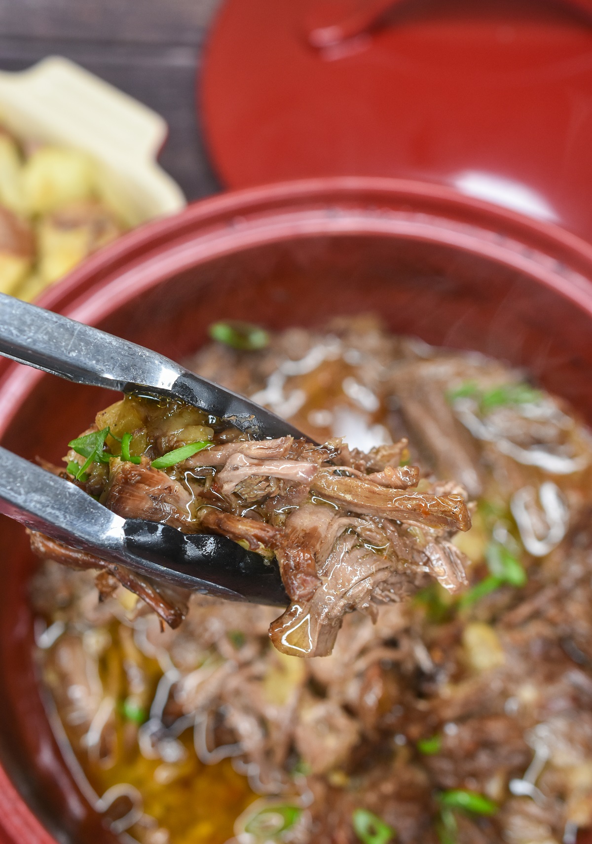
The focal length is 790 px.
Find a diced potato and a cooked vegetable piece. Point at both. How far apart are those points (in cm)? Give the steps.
Diced potato: pixel (73, 237), depth ≈ 31.7 cm
Cooked vegetable piece: pixel (56, 178), depth ≈ 32.6 cm
Difference across the image ≈ 2.8 cm
Depth difference = 32.6 - 31.7 = 0.9 cm
Straight-line distance = sqrt(difference across the image^2 + depth difference^2) = sqrt(2.8^2 + 0.9^2) = 2.9 cm
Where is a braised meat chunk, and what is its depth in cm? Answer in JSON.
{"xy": [279, 510], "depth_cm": 18.4}
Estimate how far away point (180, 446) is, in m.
0.183
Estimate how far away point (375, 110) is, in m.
0.321
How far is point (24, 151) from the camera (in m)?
0.348
